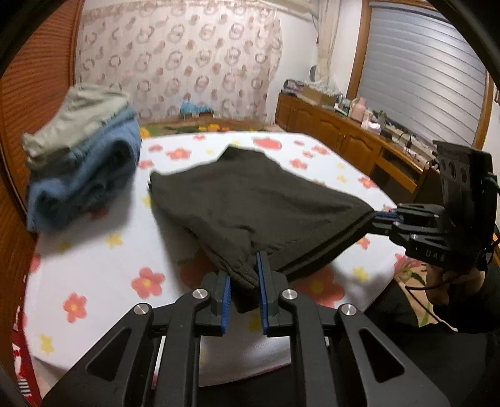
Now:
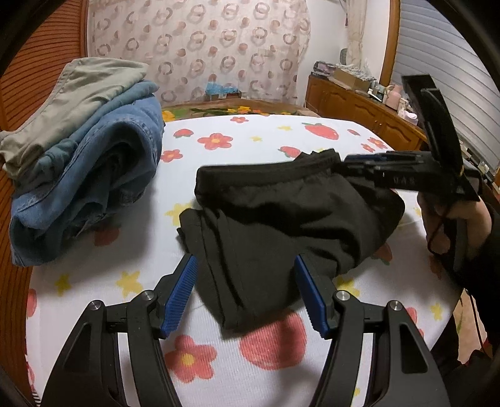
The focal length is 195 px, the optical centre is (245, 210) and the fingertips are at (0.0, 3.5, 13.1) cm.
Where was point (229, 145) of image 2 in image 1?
[188, 157]
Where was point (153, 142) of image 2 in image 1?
[136, 152]
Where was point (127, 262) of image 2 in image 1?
[114, 229]
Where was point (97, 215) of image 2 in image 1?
[99, 195]
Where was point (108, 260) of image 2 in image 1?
[100, 229]
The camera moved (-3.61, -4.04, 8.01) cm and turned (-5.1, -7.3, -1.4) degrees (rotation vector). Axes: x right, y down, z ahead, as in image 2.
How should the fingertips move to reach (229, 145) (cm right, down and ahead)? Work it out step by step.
Same point in image 1: (188, 157)
Lens distortion: too large to triangulate
Depth by eye ≈ 26.4 cm
Right of the camera ≈ -2.2 cm
Down from the camera ≈ -9.2 cm
Offset = (right, down, depth) − fingertips = (-2.2, -9.2, 26.4) − (0.0, 3.5, 13.1) = (-2.2, -12.7, 13.3) cm
Would closing now pinch that exact spot? no
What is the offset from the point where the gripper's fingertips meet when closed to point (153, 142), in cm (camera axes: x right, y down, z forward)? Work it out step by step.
Same point in image 1: (136, 152)
Lens distortion: too large to triangulate
Depth by eye ≈ 11.4 cm
Right of the camera ≈ -6.1 cm
Down from the camera ≈ -4.6 cm
Offset = (right, down, depth) − fingertips = (-6.1, -4.6, 11.4) − (0.0, 3.5, 13.1) = (-6.1, -8.1, -1.7) cm
Would closing now pinch that exact spot? no
